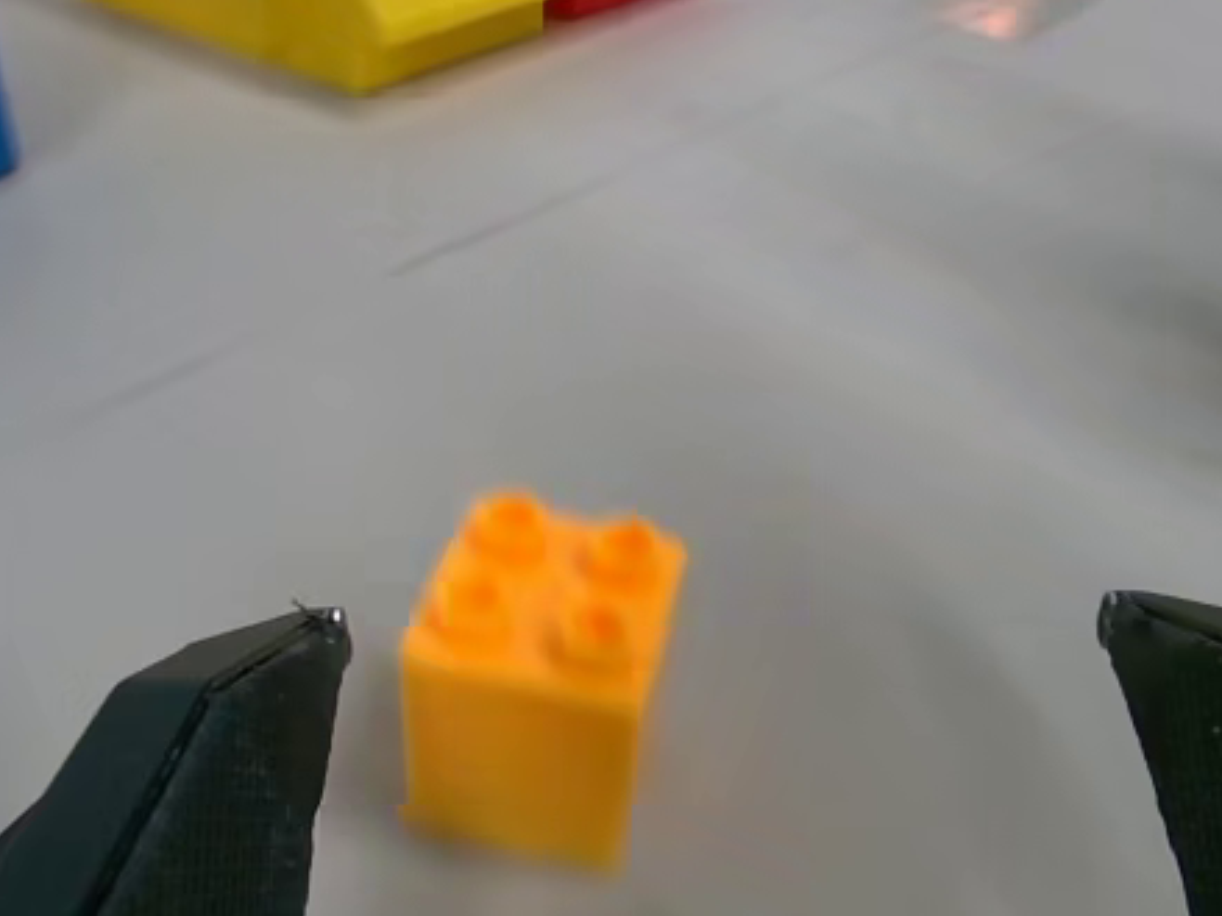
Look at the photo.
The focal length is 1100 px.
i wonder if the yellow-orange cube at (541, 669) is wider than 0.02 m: yes
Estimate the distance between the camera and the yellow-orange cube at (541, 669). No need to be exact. Roughly 0.13 m.
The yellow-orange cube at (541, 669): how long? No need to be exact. It comes to about 0.05 m.
